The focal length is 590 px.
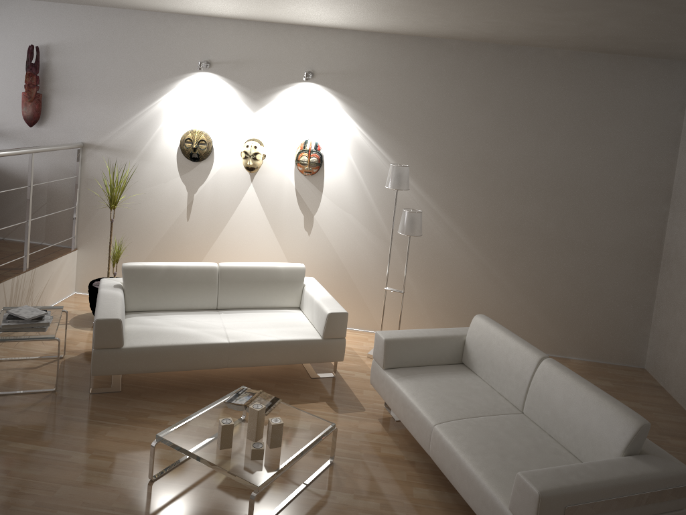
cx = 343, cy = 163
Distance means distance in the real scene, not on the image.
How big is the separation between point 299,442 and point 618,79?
4031 mm

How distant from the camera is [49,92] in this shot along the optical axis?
18.6 ft

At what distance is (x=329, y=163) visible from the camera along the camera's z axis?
5486mm

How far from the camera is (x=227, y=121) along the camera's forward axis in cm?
554

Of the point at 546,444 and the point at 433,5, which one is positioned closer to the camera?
the point at 546,444

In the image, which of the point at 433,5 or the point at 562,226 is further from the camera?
the point at 562,226

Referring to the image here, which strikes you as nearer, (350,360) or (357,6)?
(357,6)

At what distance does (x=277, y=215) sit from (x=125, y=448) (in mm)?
2538

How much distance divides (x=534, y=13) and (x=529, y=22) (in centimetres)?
36

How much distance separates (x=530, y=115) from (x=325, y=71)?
191cm

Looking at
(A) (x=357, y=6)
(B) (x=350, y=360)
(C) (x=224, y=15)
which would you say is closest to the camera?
(A) (x=357, y=6)

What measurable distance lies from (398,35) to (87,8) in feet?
9.69

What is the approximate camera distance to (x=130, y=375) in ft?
14.1

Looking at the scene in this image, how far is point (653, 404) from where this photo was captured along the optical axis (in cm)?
468

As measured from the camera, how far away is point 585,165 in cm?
529

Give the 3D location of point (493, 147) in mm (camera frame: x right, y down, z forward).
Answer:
(1370, -143, 5345)

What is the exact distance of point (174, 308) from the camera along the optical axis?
455 centimetres

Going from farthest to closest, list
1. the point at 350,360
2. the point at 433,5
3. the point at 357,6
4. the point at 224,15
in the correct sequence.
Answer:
1. the point at 224,15
2. the point at 350,360
3. the point at 357,6
4. the point at 433,5

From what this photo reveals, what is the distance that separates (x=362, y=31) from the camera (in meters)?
5.35

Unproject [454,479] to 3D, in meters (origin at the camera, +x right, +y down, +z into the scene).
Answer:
(0.58, 1.64, 3.05)

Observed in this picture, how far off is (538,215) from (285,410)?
2.99m

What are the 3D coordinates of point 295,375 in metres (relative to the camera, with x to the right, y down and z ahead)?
(-0.37, 1.64, 4.54)

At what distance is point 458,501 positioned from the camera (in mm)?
3245
